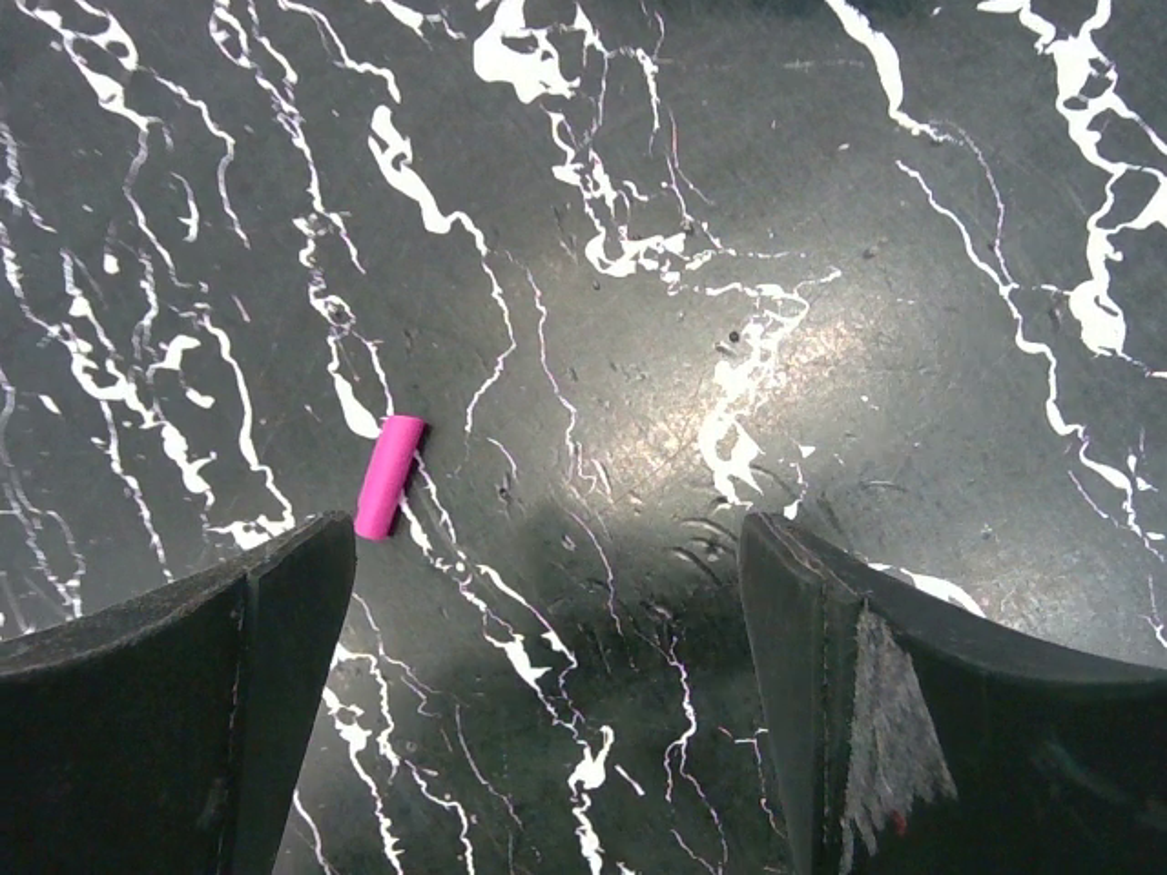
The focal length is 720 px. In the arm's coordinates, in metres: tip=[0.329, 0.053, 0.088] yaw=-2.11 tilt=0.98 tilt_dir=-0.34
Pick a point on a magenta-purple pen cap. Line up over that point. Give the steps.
Magenta-purple pen cap: at (391, 463)
Going straight down, the gripper lands at: (621, 515)
Offset right in the picture ≈ -0.073 m
Offset up in the picture ≈ 0.016 m
Picture right, in the arm's axes = (cos(yaw), sin(yaw)) = (cos(-2.11), sin(-2.11)) = (-0.513, -0.858)
Picture up, in the arm's axes = (-sin(yaw), cos(yaw)) = (0.858, -0.513)
Move = offset right × picture right + offset up × picture up = -0.073 × (-0.513, -0.858) + 0.016 × (0.858, -0.513) = (0.051, 0.054) m
Goal = tip + move = (0.329, 0.053) + (0.051, 0.054) = (0.380, 0.107) m
Length of the move = √(0.051² + 0.054²) = 0.074 m
Lined up to begin with (within 0.02 m)? 0.074 ≥ 0.02, so no
